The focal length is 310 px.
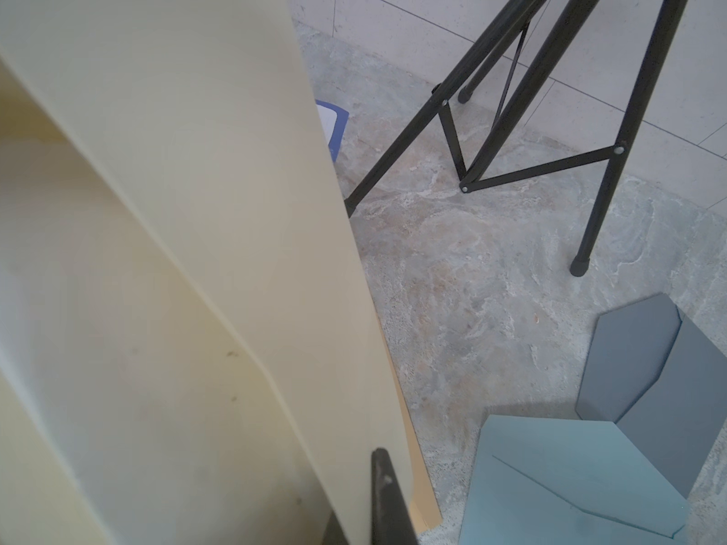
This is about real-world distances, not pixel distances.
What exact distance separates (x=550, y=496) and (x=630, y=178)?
0.474 metres

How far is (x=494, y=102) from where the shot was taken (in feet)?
1.604

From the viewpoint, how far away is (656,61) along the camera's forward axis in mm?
237

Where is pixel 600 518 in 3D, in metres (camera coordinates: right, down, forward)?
(0.229, 0.221, 0.281)

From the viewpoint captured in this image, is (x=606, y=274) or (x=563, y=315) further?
(x=606, y=274)

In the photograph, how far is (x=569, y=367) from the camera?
0.344 metres

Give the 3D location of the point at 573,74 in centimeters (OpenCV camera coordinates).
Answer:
(28.3, -24.9, 42.5)

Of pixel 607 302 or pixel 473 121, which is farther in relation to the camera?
pixel 473 121

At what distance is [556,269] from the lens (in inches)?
15.72

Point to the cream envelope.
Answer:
(207, 236)

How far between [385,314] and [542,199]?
0.975 ft

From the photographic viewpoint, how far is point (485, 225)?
16.19 inches

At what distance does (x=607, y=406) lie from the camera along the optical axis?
0.330m

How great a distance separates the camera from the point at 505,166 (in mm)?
465

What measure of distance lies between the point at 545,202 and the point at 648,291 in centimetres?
17.2

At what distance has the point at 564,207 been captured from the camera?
1.470ft

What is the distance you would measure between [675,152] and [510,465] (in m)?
0.494

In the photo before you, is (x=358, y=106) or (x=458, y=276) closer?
(x=458, y=276)
